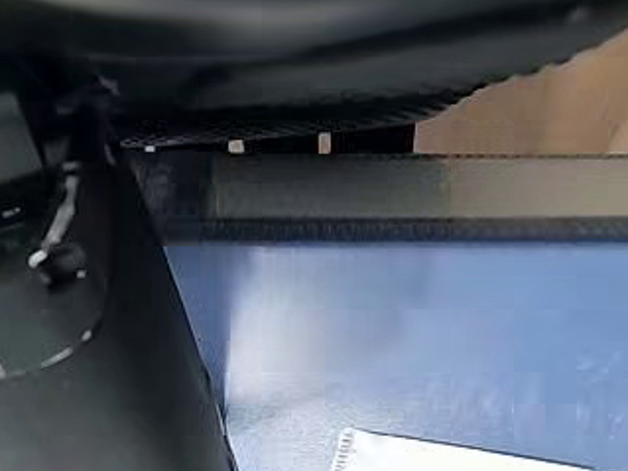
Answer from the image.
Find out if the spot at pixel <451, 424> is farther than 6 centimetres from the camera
Yes
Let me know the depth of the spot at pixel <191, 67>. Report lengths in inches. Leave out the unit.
2.4
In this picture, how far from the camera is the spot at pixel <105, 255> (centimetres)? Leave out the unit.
6.0
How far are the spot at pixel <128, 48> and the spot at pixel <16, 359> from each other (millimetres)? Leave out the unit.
33
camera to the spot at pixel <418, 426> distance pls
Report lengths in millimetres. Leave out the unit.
125
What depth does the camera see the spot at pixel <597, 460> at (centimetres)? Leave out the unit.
13.1
